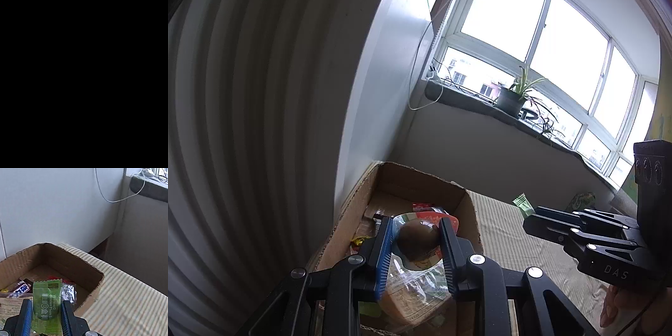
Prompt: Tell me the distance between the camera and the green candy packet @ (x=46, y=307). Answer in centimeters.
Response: 11.7

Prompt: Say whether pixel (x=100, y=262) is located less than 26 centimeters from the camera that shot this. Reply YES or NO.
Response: NO

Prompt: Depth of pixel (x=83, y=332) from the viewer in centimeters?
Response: 8.2

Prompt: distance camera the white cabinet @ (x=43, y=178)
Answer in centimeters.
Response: 32.1

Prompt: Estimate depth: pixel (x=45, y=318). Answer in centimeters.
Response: 11.2

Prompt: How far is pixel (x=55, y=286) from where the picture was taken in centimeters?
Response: 13.0

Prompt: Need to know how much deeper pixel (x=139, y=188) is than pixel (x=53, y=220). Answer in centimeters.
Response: 25.3

